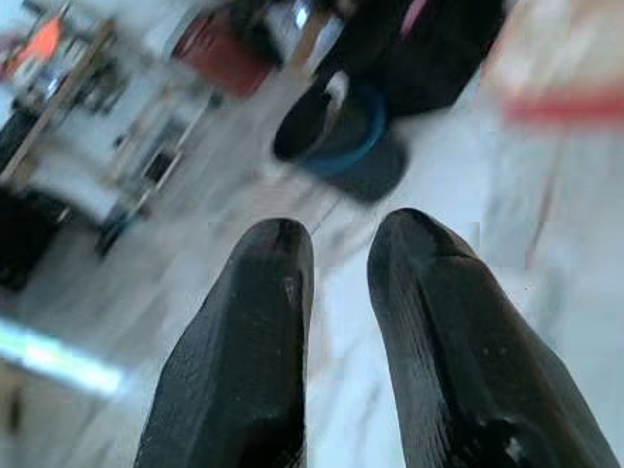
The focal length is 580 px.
Query: What's farther from the viewpoint: the spot at (388, 232) or the spot at (594, 50)?
Result: the spot at (594, 50)
Query: Camera-to-spot at (429, 320) range? Roughly is fine.
Result: 3 in
Query: How much more remote from the camera is the spot at (558, 10) than the spot at (176, 358)? Roughly is fine.
Result: 6 in
Query: When you look at this photo, can you tell me which of the two, the spot at (568, 381) or the spot at (406, 242), is positioned farther away from the camera that took it?
Result: the spot at (406, 242)
